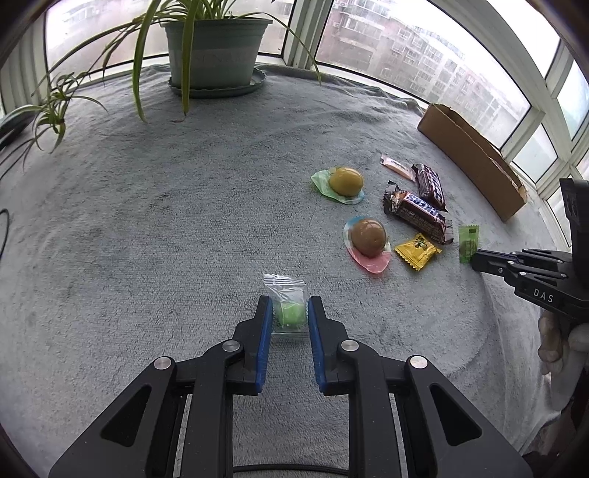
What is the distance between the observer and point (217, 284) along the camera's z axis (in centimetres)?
12.5

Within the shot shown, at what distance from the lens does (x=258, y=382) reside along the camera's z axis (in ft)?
0.212

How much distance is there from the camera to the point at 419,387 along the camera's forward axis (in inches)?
2.05

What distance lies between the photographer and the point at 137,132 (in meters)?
0.181

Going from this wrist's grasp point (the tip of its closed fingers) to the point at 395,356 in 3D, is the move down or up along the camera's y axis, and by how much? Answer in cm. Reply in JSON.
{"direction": "down", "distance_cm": 3.8}

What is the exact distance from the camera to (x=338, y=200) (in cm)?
18.1

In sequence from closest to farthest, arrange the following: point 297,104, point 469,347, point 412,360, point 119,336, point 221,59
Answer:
point 412,360 → point 119,336 → point 469,347 → point 221,59 → point 297,104

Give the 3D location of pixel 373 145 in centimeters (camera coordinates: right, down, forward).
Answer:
(10.4, -12.3, 24.9)

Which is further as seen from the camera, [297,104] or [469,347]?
[297,104]

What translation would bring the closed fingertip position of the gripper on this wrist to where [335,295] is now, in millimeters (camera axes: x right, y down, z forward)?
(29, -3, 7)

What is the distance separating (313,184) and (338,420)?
0.173 metres

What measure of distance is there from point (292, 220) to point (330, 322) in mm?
85

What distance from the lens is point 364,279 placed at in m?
0.147

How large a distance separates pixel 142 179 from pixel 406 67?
588mm

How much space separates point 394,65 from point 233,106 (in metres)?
0.424

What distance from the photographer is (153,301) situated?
0.362ft

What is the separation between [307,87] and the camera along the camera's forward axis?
12.41 inches

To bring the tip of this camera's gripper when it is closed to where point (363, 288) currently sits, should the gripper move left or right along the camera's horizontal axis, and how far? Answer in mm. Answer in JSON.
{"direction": "right", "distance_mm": 49}

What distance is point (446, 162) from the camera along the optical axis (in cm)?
29.6

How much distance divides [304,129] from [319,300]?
196 mm

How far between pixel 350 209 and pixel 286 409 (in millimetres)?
151

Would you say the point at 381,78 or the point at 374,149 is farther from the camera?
the point at 381,78

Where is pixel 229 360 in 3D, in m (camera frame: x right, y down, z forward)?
(-0.021, 0.041, 0.070)

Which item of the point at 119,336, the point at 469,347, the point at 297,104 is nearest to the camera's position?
the point at 119,336

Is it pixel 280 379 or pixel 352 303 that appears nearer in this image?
pixel 280 379

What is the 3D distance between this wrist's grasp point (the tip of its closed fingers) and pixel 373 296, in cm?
5.8

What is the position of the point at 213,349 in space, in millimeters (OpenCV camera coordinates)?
(-28, 38, 73)
